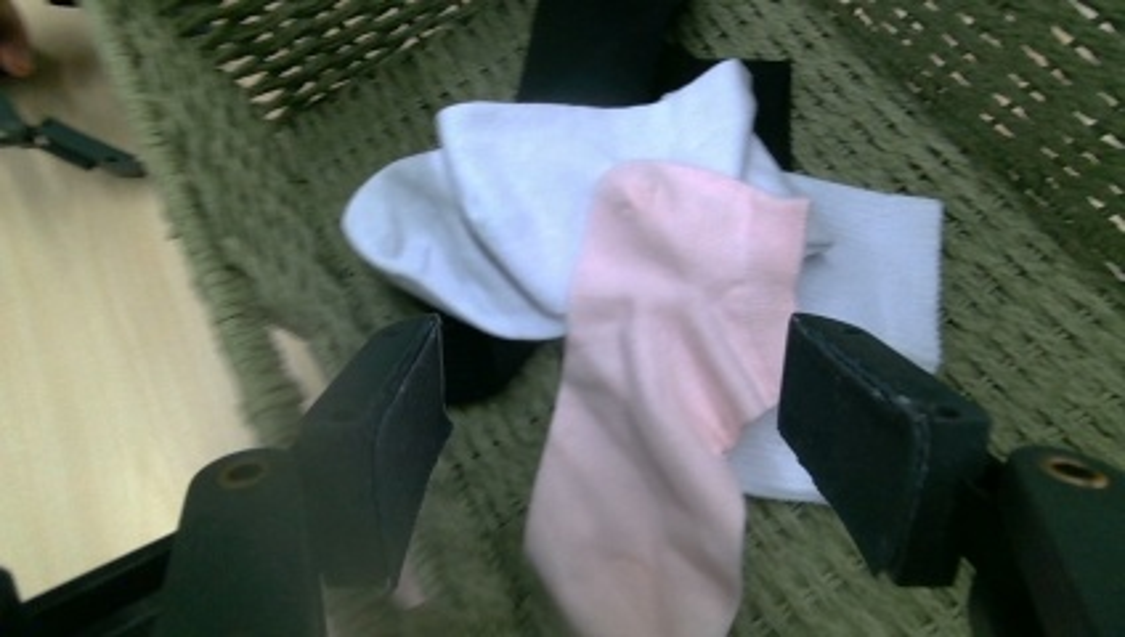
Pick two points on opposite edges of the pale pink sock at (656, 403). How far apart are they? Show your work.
Real span ~ 6.6 cm
Endpoints: (563, 386), (748, 421)
Span in pixels = sqrt((748 - 563)**2 + (421 - 386)**2) = 188 px
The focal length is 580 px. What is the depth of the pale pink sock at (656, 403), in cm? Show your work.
Distance = focal length * real span / span in pixels = 580 * 6.6 / 188 = 20.4 cm
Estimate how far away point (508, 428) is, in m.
0.222
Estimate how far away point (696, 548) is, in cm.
18.1
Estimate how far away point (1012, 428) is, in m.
0.199
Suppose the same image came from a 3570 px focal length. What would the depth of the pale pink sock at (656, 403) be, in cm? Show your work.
Distance = focal length * real span / span in pixels = 3570 * 6.6 / 188 = 125.3 cm
